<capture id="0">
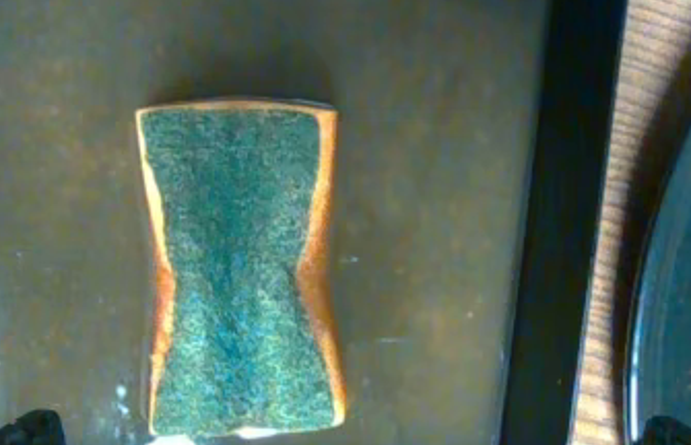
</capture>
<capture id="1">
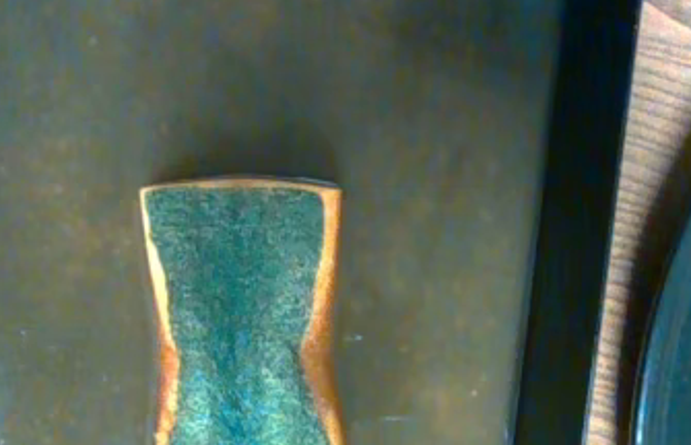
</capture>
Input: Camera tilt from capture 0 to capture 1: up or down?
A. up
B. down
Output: A
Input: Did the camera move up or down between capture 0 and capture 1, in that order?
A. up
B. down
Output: A
